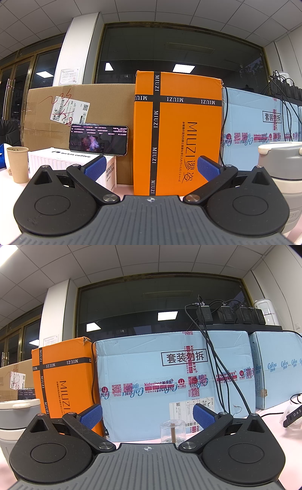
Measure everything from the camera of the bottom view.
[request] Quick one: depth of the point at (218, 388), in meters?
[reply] 0.360
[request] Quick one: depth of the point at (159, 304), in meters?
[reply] 2.292
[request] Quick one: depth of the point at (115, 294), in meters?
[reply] 2.244
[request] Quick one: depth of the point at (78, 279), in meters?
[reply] 1.856
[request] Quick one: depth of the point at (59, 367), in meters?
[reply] 0.337
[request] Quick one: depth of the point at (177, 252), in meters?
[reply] 1.530
